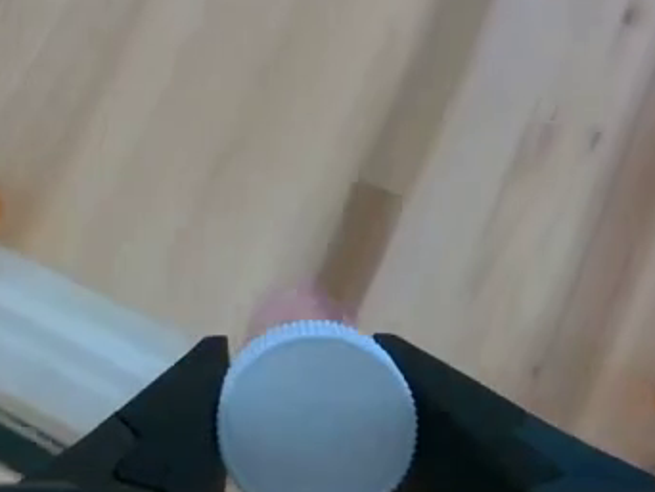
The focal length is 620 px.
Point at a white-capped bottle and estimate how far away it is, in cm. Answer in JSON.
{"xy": [316, 424], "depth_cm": 8.0}
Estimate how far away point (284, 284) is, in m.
0.20
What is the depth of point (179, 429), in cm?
7.1
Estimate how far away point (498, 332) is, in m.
0.33
